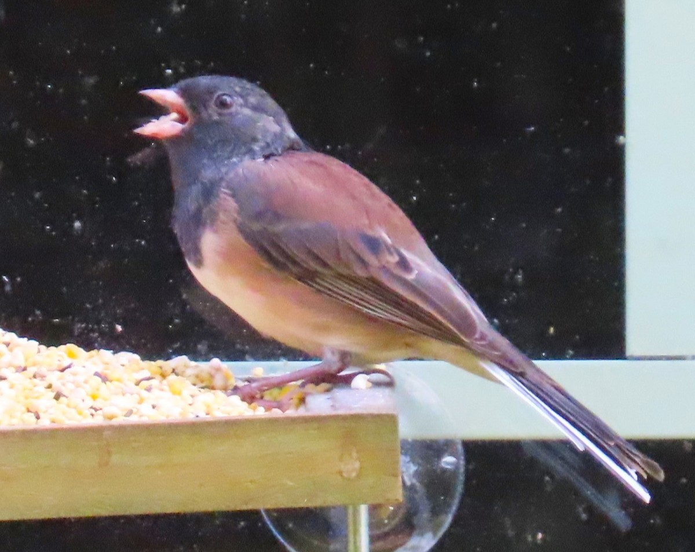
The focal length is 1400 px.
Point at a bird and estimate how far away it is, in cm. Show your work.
Position in the image: (334, 259)
Opposite edges: (142, 92), (647, 496)
Size in pixels = √((647 - 142)² + (496 - 92)²) = 647 px
True size ≈ 14.5 cm
Depth = focal length · true size / size in pixels = 1400 · 14.5 / 647 = 31.4 cm
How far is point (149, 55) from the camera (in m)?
0.386
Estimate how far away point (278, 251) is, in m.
0.310
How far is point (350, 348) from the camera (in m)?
0.312
